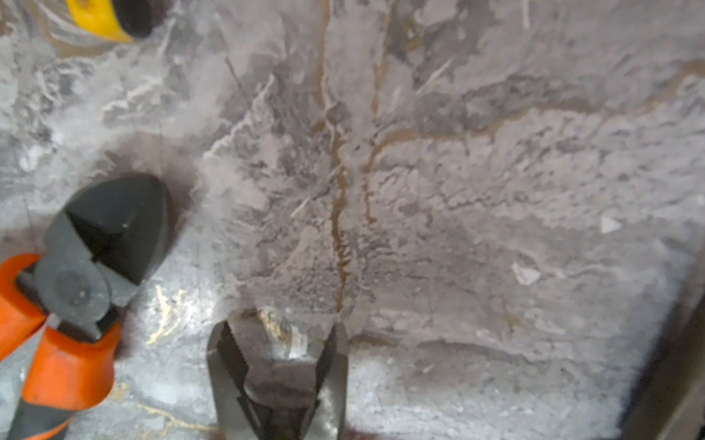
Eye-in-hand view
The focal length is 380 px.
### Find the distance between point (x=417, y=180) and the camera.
90 millimeters

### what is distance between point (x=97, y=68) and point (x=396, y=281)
83 millimeters

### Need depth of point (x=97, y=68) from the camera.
78 millimeters

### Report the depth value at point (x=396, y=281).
97 millimeters

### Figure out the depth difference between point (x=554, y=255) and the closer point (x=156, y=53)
20 millimeters

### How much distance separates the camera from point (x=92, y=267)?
76 millimeters

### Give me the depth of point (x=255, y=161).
86 millimeters

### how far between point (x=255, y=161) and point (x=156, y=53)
29 millimeters

